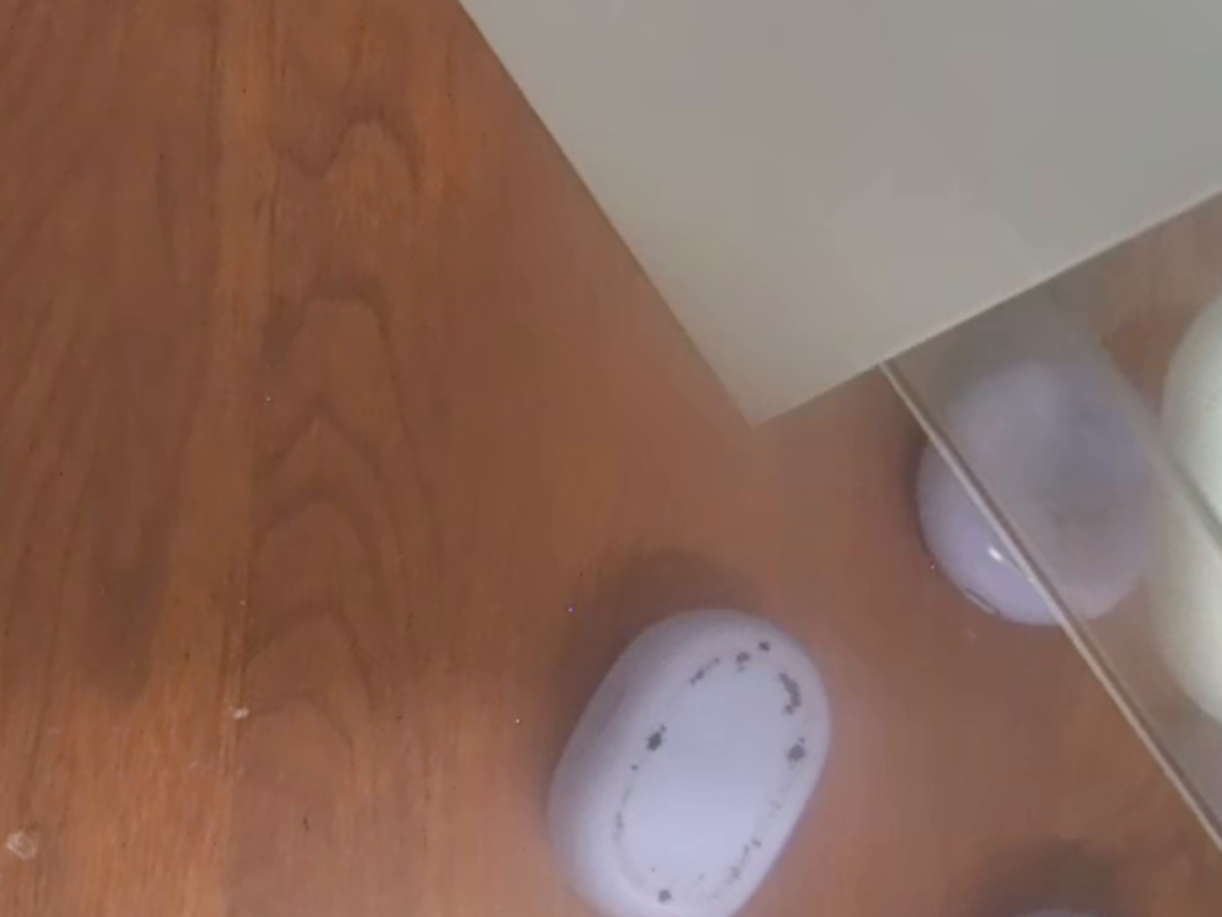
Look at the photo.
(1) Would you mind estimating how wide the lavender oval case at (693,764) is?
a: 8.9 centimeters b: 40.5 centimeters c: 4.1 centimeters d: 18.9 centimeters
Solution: c
